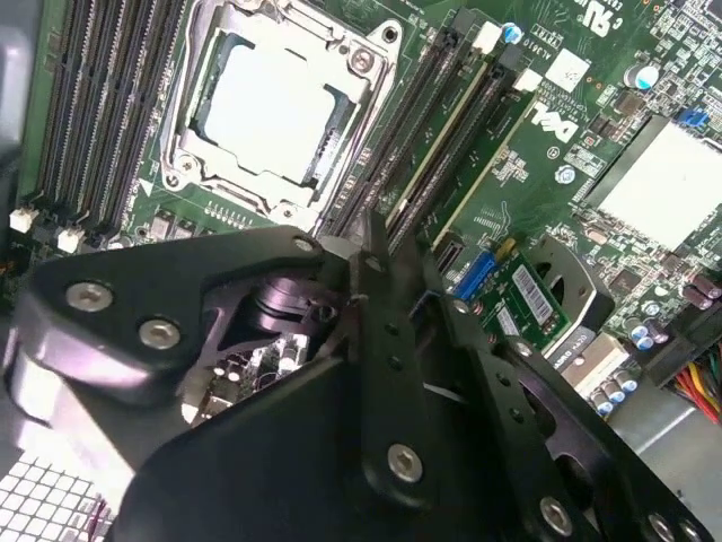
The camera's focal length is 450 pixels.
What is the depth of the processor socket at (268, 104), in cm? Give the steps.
Real span ≈ 7.1 cm
Edges: (191, 84), (368, 130)
Span in pixels = √((368 - 191)² + (130 - 84)²) = 183 px
Depth = focal length · real span / span in pixels = 450 · 7.1 / 183 = 17.5 cm
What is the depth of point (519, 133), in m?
0.183
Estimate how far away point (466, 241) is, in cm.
20.7
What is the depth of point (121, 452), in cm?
6.1
